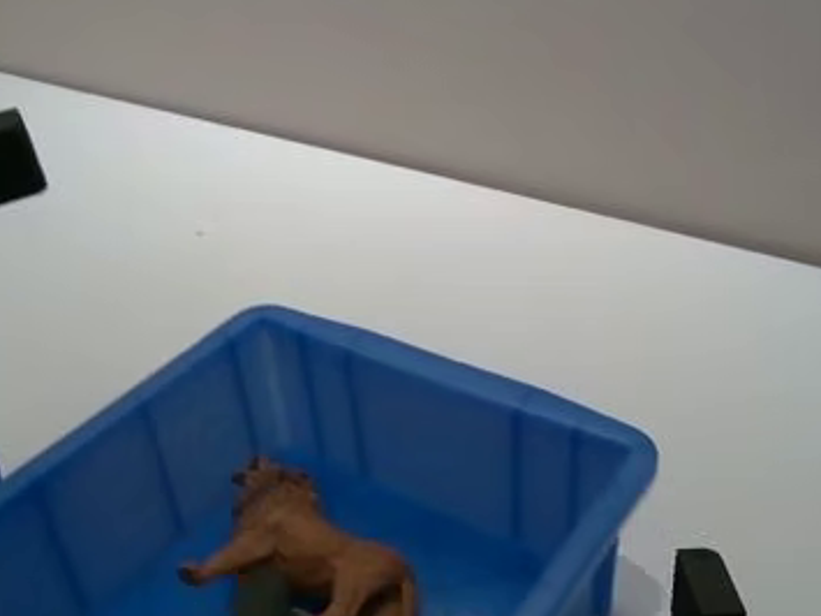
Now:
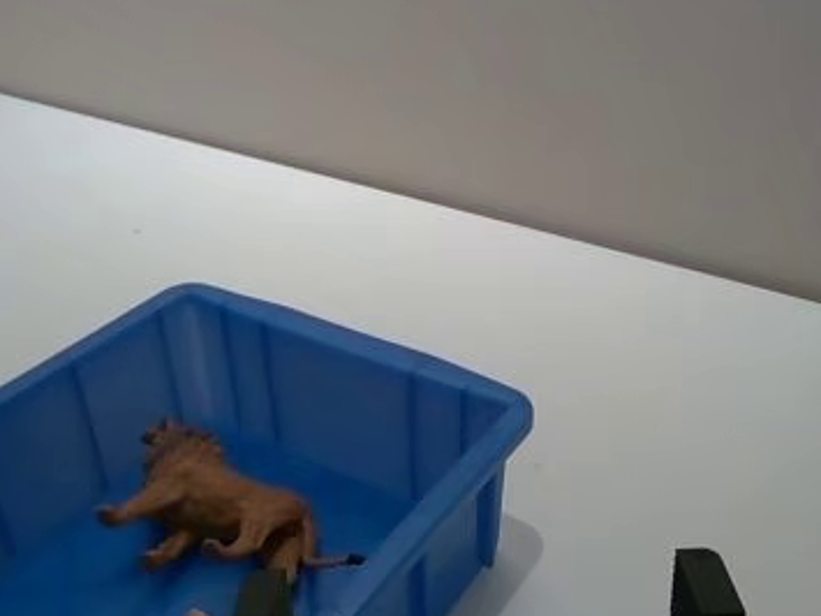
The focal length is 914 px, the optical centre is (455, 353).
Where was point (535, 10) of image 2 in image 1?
out of view
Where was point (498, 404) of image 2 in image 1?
[617, 446]
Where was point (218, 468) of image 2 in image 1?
[303, 514]
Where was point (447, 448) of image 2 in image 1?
[556, 489]
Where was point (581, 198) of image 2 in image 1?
[672, 186]
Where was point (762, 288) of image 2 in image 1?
out of view
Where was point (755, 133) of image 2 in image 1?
out of view
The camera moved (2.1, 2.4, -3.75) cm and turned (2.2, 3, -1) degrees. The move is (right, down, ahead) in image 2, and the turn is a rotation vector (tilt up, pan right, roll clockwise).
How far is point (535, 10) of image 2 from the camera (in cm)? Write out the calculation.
In image 1: out of view, so can't triangulate
Depth by eye ≈ 54.9 cm
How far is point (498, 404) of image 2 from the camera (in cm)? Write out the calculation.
In image 1: (617, 446)
Lens distortion: small
With the camera's turn undone = (617, 446) rotated by (-2.2, -3, 1) degrees = (567, 483)
Parallax in y = 483 - 404 = 79 px
Pixels from centre = 483 - 353 = 130 px
Depth = (focal length * move down - pixels from centre * move ahead) / parallax = (914 * 2.4 - 130 * (-3.75)) / 79 = (2193.6 - (-487.5)) / 79 = 2681.1 / 79 = 33.9 cm
